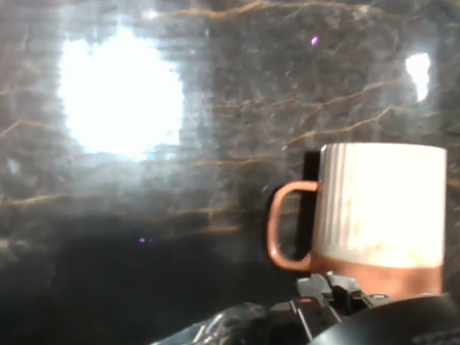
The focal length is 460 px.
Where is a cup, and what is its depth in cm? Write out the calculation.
Pixel: (377, 244)
Endpoints: (269, 218), (444, 222)
Span in the image = √((444 - 269)² + (222 - 218)²) = 175 px
True span ≈ 11.2 cm
Depth = focal length × true span / span in the image = 460 × 11.2 / 175 = 29.4 cm
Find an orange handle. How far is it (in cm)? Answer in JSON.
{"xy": [298, 265], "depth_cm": 31.9}
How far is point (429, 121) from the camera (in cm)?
36.3
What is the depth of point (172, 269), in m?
0.313
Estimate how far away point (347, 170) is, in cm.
28.3
